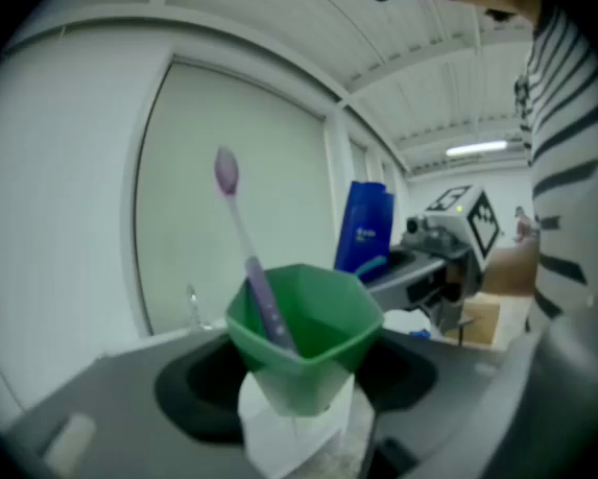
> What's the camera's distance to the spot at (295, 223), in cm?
123
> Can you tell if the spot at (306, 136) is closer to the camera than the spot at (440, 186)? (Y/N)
Y
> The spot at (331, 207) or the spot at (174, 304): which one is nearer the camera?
spot at (174, 304)
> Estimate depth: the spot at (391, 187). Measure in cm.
268
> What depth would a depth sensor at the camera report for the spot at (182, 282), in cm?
67
